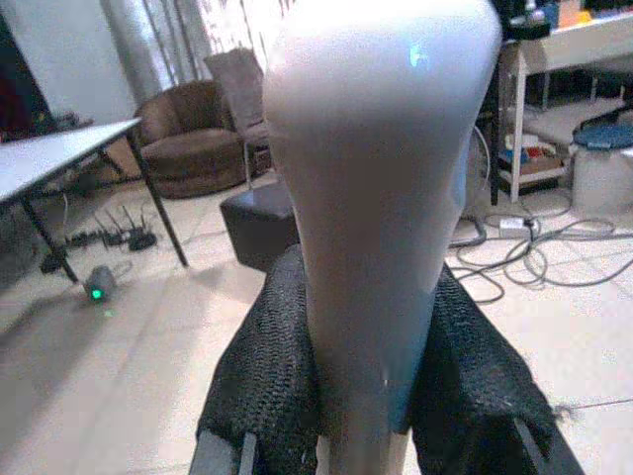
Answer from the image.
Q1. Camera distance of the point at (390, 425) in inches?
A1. 2.8 inches

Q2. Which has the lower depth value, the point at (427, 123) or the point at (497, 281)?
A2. The point at (427, 123)

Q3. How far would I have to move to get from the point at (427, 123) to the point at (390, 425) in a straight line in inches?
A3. 2.0 inches

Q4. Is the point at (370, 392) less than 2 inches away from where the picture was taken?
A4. No

